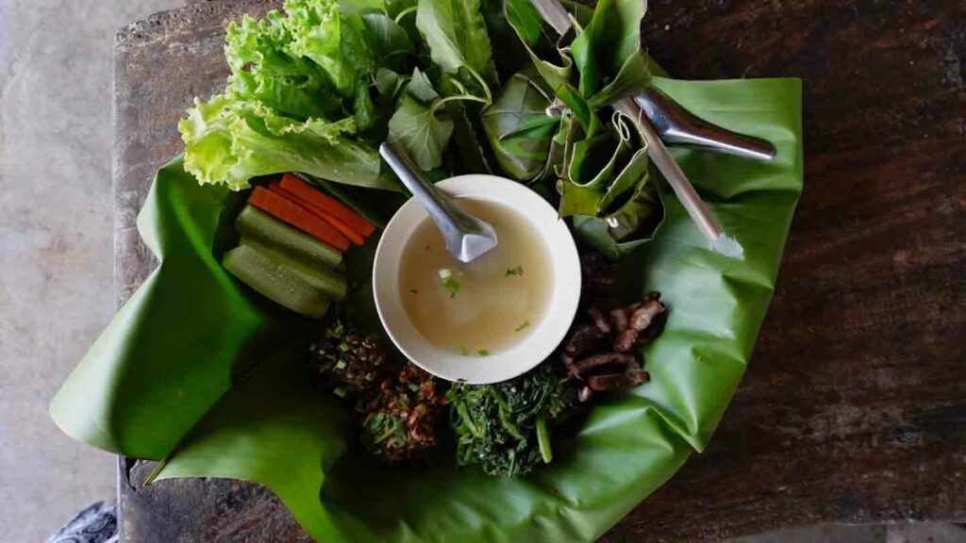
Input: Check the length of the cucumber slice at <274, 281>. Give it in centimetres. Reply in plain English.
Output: It's about 6.9 centimetres long.
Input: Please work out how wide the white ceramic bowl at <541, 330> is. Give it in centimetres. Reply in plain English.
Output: 12.1 centimetres
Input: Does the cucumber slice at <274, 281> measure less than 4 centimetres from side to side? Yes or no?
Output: yes
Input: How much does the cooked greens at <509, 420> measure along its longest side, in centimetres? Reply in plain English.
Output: Probably 7.8 centimetres.
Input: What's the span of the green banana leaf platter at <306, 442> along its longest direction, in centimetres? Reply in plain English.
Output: I'd say 41.0 centimetres.
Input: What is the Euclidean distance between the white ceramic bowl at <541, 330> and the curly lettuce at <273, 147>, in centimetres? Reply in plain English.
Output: 18.8 centimetres or so.
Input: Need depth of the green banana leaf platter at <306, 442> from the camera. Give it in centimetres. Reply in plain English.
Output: That's 65.9 centimetres.
